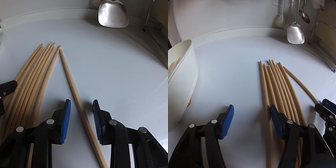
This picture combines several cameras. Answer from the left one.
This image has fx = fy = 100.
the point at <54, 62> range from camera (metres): 0.17
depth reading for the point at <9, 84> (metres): 0.12
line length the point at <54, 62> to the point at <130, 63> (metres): 0.15
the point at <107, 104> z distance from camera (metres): 0.13
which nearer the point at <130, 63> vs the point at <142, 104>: point at <142, 104>
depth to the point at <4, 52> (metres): 0.20
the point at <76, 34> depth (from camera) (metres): 0.24
